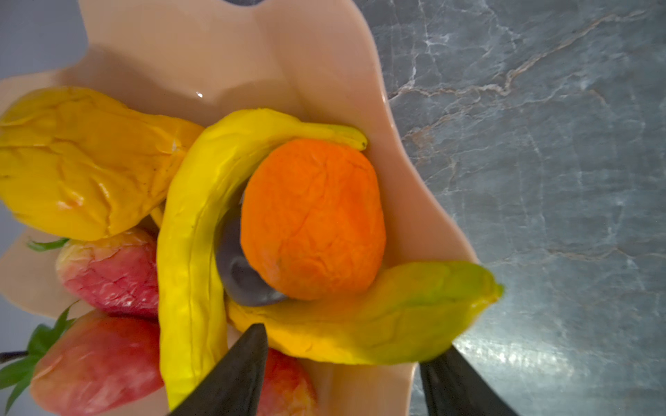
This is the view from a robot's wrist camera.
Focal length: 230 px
For alignment with the long yellow curved banana at pixel [202, 335], the direction of travel is left.
As far as I can tell, the long yellow curved banana at pixel [202, 335] is 4 in from the camera.
